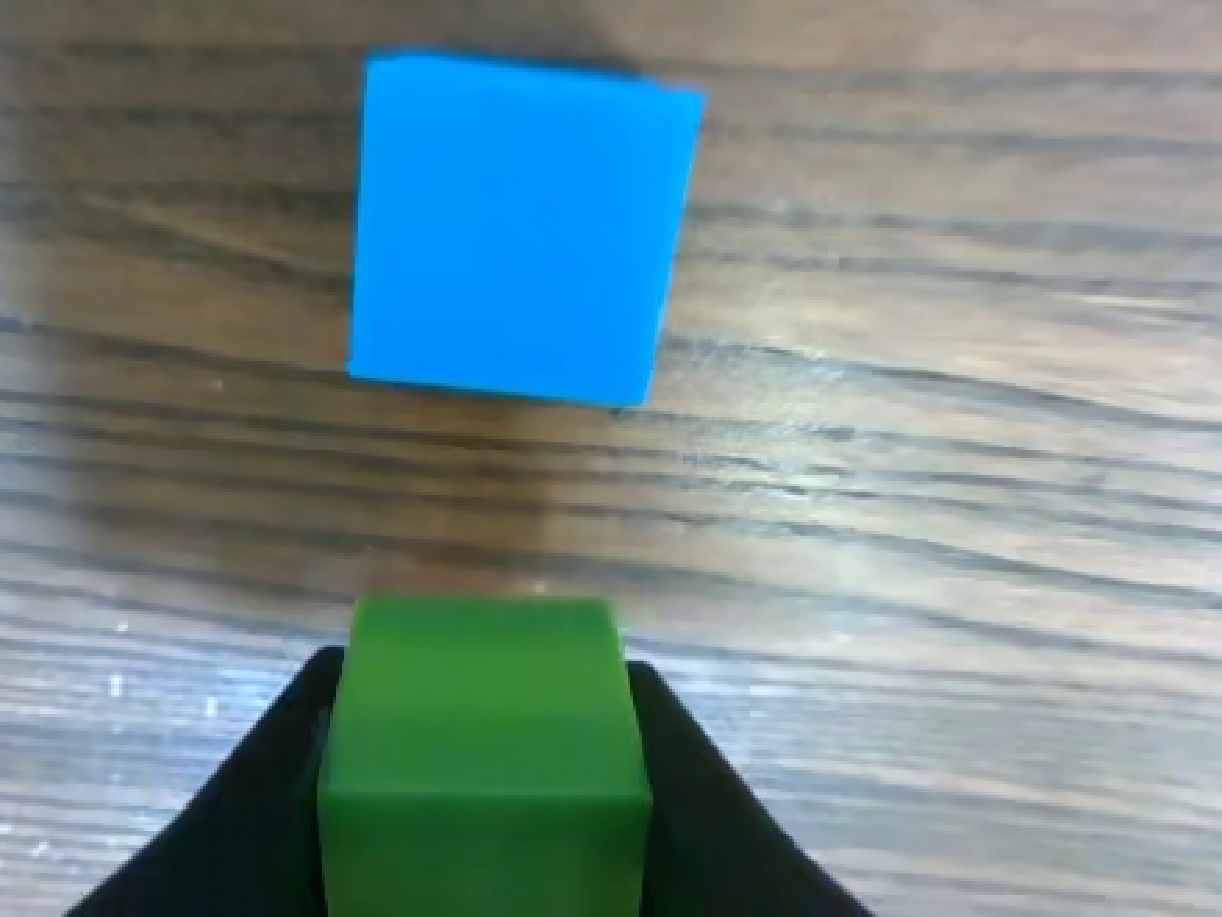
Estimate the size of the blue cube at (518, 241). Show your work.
True span: about 2.7 cm
Edges: (502, 393), (538, 68)
Span in the image = sqrt((538 - 502)^2 + (393 - 68)^2) = 327 px
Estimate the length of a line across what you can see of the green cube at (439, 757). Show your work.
True span: about 2.6 cm
Edges: (326, 757), (640, 757)
Span in the image = 640 - 326 = 314 px
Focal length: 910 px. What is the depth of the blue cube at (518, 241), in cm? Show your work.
Distance from the camera = focal length * true span / span in the image = 910 * 2.7 / 327 = 7.5 cm
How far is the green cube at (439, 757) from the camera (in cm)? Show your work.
Distance from the camera = focal length * true span / span in the image = 910 * 2.6 / 314 = 7.5 cm
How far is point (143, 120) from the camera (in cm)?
9.5
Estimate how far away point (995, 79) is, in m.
0.093
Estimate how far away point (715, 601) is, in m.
0.119
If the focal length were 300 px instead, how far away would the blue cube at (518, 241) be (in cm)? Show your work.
Distance from the camera = focal length * true span / span in the image = 300 * 2.7 / 327 = 2.5 cm
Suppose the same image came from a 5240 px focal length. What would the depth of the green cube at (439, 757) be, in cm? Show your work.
Distance from the camera = focal length * true span / span in the image = 5240 * 2.6 / 314 = 43.4 cm
